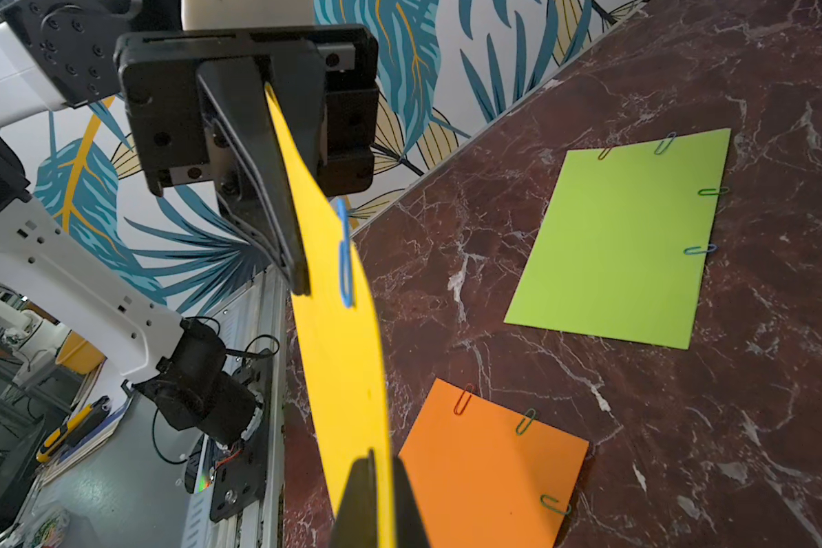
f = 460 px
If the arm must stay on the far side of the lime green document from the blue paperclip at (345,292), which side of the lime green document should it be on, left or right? right
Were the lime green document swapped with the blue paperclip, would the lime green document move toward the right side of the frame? no
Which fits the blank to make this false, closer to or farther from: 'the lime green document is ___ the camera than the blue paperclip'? closer to
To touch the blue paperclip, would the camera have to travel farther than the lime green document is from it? no
